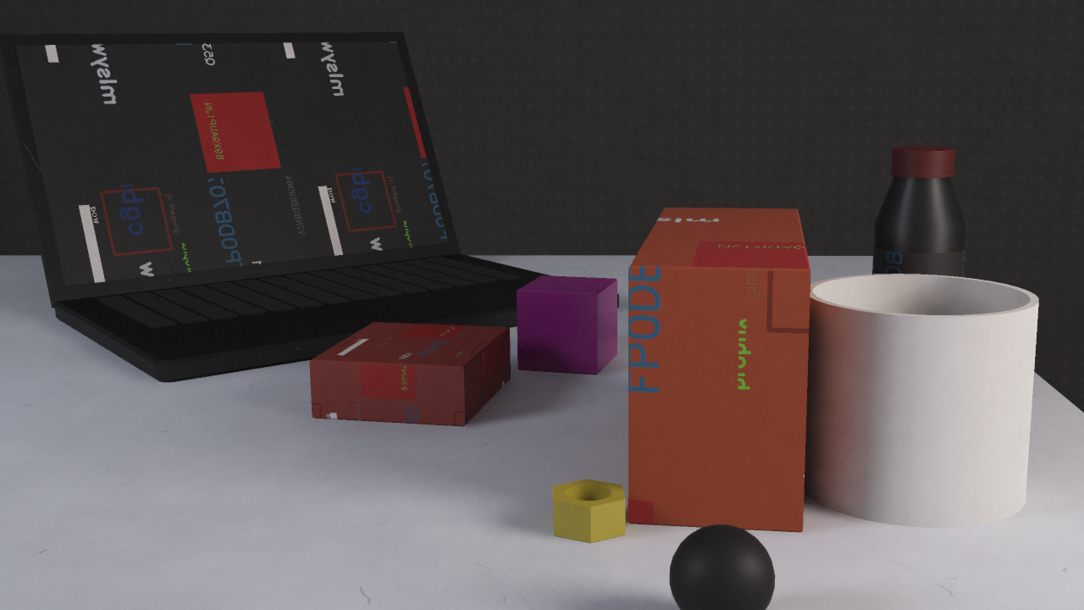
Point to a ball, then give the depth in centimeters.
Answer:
(721,571), 36.7 centimeters

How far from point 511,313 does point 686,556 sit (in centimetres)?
42.6

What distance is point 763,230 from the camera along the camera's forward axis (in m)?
0.529

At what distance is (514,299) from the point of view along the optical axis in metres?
0.820

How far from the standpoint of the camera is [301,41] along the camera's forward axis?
38.71 inches

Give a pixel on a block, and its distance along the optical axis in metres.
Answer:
(566, 324), 0.676 metres

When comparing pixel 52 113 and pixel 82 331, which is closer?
pixel 82 331

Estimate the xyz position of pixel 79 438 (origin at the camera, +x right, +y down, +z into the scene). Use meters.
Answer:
(-0.210, 0.060, 0.578)

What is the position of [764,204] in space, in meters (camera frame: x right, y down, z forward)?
(0.504, -0.228, 2.893)

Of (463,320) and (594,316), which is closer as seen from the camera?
(594,316)

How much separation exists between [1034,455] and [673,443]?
0.593ft

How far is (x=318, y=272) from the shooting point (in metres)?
0.922

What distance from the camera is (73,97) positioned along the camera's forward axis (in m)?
0.875

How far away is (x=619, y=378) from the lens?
671 millimetres

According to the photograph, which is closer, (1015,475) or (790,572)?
(790,572)

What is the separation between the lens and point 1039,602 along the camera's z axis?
0.398 meters

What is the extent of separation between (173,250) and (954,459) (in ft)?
1.950

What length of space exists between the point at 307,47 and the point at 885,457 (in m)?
0.657

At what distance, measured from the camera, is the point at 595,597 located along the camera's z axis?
0.406 m
